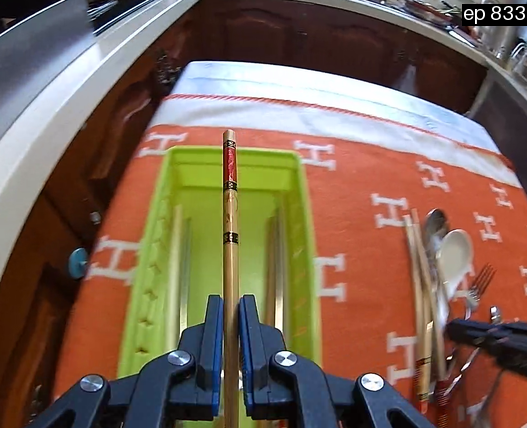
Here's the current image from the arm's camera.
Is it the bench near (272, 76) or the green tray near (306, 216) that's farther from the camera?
the bench
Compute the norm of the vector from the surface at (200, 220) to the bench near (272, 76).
around 31.7cm
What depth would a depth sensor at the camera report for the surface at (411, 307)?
around 22.0cm
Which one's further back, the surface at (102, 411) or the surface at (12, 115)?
the surface at (12, 115)
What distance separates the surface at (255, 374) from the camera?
around 7.2cm
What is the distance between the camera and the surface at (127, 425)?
around 4.3cm
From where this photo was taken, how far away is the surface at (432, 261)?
around 24.0cm
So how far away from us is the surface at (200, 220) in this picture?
around 24.5cm
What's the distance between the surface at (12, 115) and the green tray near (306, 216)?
around 28.6cm
